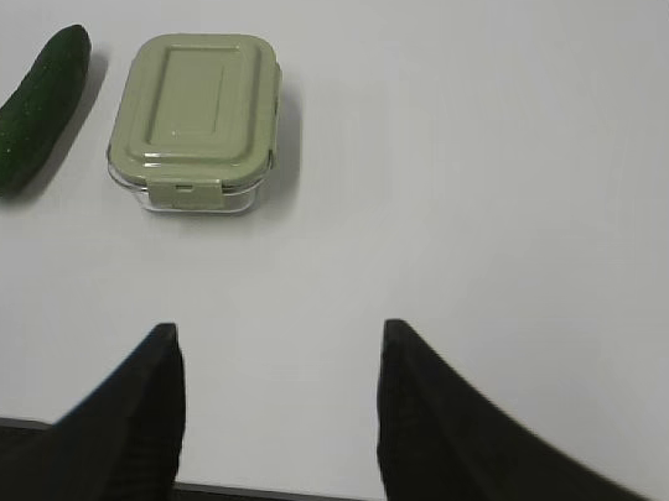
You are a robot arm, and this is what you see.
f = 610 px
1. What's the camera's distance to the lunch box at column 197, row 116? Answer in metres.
~0.391 m.
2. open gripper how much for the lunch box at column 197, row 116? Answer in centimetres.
~10.6 cm.
